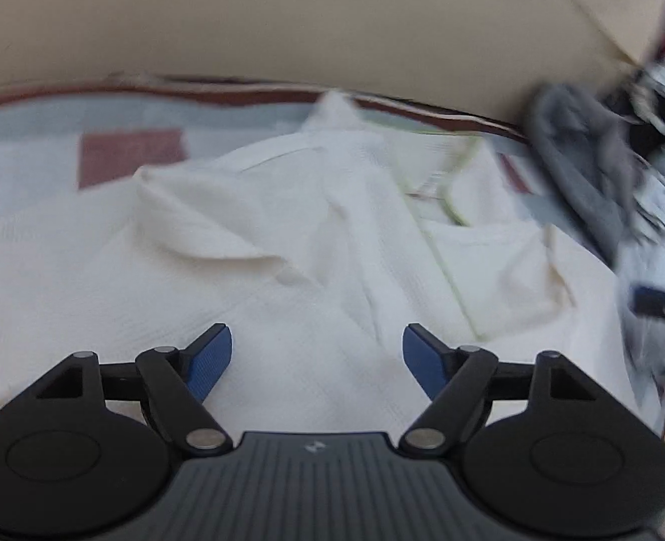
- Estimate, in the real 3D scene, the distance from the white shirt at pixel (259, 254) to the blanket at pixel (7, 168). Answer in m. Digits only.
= 0.162
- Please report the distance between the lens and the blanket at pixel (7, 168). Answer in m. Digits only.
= 0.148
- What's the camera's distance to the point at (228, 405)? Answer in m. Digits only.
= 0.146
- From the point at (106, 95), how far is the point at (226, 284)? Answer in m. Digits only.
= 0.170
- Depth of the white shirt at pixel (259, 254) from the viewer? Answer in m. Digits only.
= 0.177
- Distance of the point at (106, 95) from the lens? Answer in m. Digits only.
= 0.205
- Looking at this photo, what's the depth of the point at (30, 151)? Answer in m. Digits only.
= 0.160
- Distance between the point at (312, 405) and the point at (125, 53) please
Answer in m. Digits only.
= 0.268
